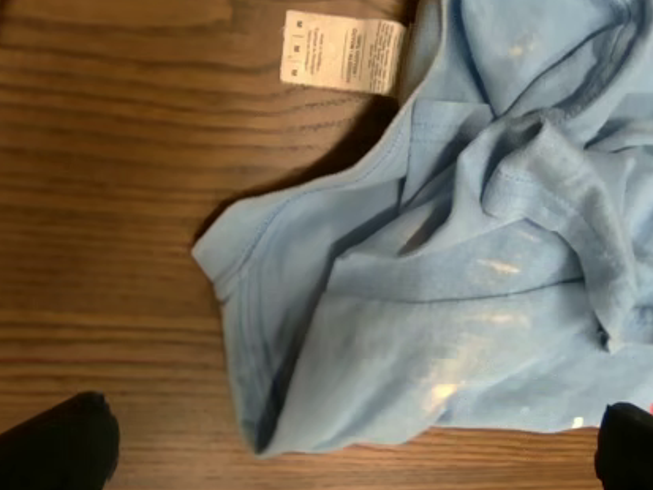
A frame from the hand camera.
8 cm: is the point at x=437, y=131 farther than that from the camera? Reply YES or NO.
YES.
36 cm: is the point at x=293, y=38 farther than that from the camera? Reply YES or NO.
NO.
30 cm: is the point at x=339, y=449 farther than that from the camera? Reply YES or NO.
NO.
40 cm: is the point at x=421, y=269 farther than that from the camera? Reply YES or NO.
NO.
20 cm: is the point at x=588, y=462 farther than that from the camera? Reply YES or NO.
YES.
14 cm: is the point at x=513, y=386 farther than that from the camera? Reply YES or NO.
YES.
